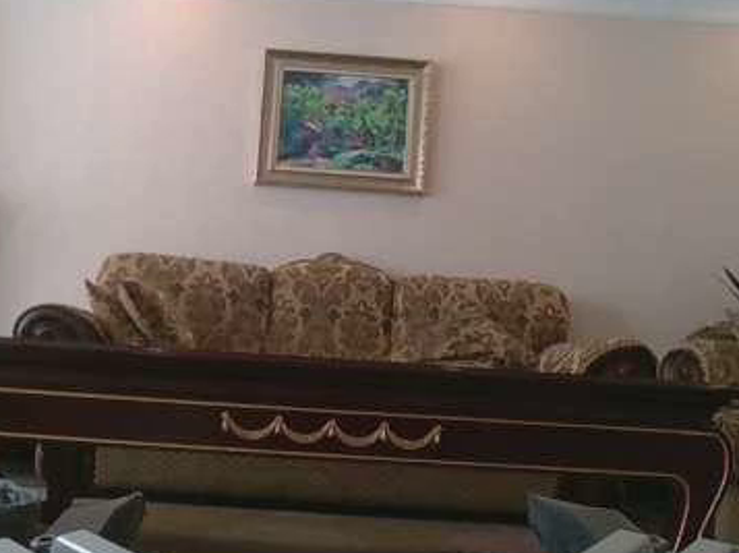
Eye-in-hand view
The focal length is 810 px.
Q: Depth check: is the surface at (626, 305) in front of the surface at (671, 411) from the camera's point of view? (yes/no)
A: No
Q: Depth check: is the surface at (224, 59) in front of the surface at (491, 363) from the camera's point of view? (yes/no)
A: No
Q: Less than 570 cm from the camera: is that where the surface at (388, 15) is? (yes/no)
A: Yes
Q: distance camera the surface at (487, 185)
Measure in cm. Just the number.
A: 393
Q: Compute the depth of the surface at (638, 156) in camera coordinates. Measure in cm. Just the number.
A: 402
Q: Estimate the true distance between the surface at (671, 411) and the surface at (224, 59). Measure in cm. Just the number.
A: 285
